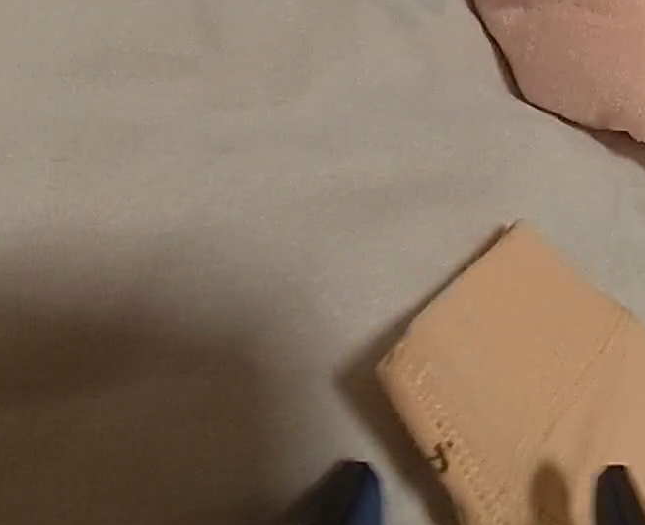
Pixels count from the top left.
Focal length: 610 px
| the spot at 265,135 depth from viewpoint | 14.0 cm. |
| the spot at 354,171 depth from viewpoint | 14.5 cm. |
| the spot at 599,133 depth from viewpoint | 19.7 cm. |
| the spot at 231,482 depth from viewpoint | 10.3 cm. |
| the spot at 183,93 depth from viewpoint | 13.6 cm. |
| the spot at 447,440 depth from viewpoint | 11.0 cm. |
